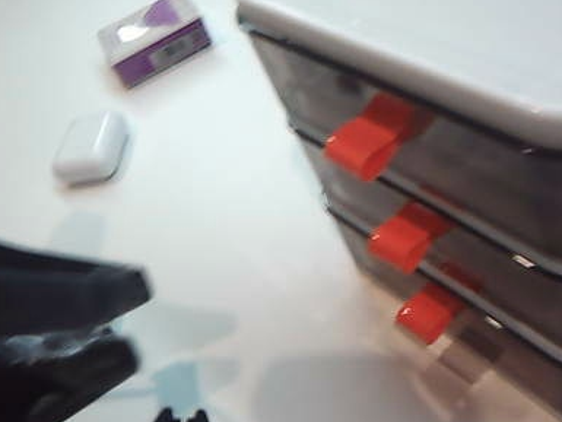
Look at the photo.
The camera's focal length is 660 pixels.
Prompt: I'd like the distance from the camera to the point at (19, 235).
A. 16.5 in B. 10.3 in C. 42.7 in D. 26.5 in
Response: A.

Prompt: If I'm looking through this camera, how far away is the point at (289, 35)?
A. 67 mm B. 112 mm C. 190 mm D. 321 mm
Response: C.

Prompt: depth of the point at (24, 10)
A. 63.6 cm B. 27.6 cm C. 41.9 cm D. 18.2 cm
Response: A.

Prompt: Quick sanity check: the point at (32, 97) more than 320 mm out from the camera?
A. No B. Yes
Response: B.

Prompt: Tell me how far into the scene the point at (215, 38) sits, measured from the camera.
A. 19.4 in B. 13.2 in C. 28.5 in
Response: A.

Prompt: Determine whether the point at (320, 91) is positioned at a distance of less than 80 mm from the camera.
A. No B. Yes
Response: A.

